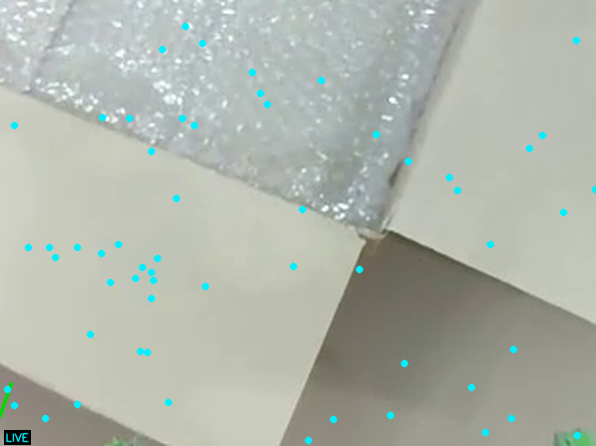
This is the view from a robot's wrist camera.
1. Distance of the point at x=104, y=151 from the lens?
approx. 0.30 m
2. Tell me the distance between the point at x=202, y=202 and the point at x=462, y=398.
approx. 0.18 m
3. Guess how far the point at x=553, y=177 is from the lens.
approx. 0.29 m
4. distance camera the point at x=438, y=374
approx. 0.38 m
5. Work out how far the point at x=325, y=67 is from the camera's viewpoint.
approx. 0.39 m
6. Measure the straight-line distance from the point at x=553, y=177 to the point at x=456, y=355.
approx. 0.13 m
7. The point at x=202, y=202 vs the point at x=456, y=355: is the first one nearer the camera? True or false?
true
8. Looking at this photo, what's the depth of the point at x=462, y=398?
approx. 0.37 m
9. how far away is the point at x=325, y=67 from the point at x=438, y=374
approx. 0.18 m
